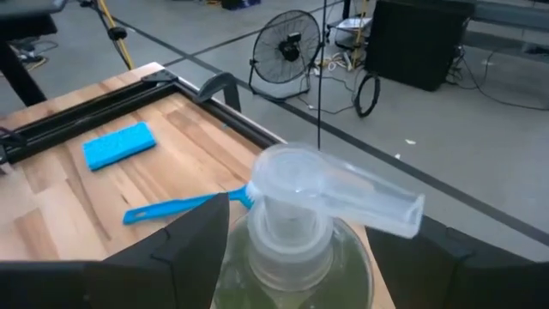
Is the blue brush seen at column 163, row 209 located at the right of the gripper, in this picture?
No
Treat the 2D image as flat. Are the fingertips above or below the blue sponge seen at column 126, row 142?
Below
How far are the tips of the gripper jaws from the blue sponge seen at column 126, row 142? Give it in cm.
42.7
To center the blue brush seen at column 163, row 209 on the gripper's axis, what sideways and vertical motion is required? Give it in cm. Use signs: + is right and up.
(-14.8, -13.1)
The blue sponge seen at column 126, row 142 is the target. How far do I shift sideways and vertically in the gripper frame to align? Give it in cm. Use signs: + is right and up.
(-25.0, -8.2)
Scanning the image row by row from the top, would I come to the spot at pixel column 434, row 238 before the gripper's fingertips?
No
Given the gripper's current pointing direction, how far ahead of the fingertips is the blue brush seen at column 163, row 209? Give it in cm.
20.8
